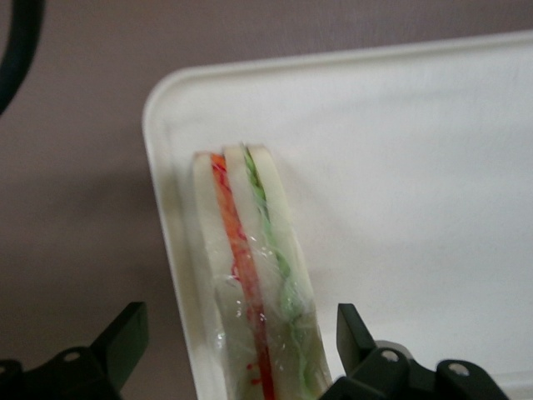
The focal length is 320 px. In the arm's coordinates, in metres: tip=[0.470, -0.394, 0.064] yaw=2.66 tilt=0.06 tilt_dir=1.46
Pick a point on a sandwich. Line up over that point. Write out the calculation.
Sandwich: pixel (254, 292)
Spot straight below the gripper: (244, 307)
Gap right in the picture ≈ 0.005 m
Gap up in the picture ≈ 0.015 m
Picture right, in the arm's axes = (cos(yaw), sin(yaw)) = (cos(2.66), sin(2.66)) = (-0.886, 0.463)
Picture up, in the arm's axes = (-sin(yaw), cos(yaw)) = (-0.463, -0.886)
Move = gap right × picture right + gap up × picture up = 0.005 × (-0.886, 0.463) + 0.015 × (-0.463, -0.886) = (-0.011, -0.011) m
Goal = tip + move = (0.470, -0.394) + (-0.011, -0.011) = (0.459, -0.405) m
Distance to move = √((-0.011)² + (-0.011)²) = 0.016 m
Lined up to begin with (within 0.02 m)? 0.016 < 0.02, so yes
